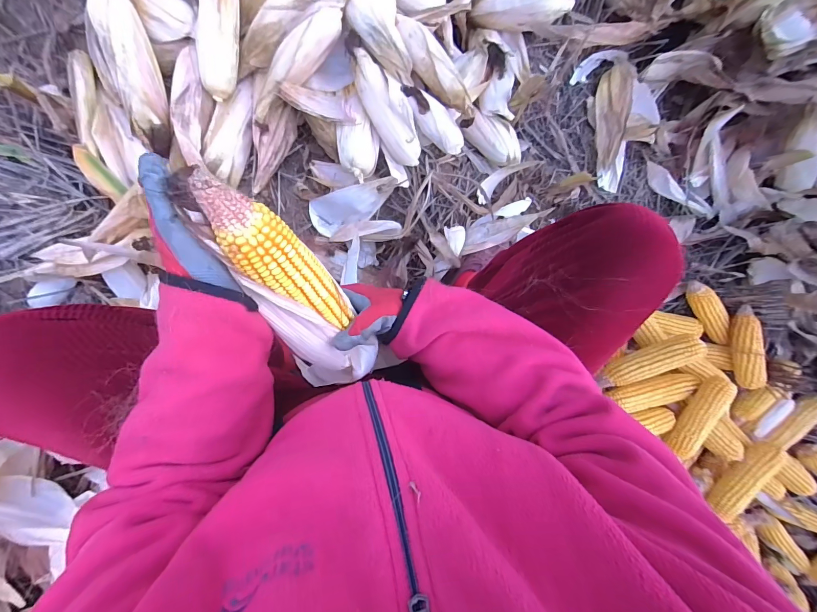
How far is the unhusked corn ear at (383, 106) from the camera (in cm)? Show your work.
Endpoints: (355, 47), (414, 166)
Physical span ≈ 23.5 cm
Span in the image = √((414 - 355)² + (166 - 47)²) = 133 px
Focal length ≈ 360 px
Distance = focal length · physical span / span in the image = 360 · 23.5 / 133 = 63.6 cm
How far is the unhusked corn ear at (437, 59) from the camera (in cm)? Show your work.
Endpoints: (398, 13), (465, 114)
Physical span ≈ 21.8 cm
Span in the image = √((465 - 398)² + (114 - 13)²) = 121 px
Distance = focal length · physical span / span in the image = 360 · 21.8 / 121 = 64.9 cm
